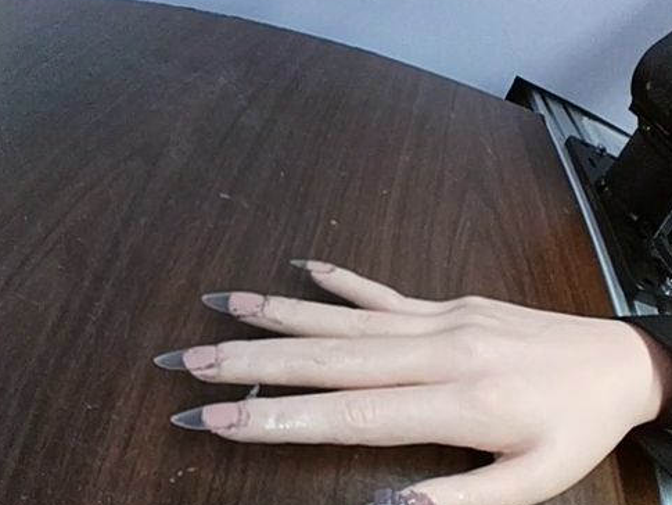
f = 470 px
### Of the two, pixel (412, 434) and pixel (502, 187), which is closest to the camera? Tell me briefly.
That would be pixel (412, 434).

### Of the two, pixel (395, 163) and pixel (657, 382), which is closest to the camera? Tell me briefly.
That would be pixel (657, 382).

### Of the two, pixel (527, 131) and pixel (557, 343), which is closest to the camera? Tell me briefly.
That would be pixel (557, 343).

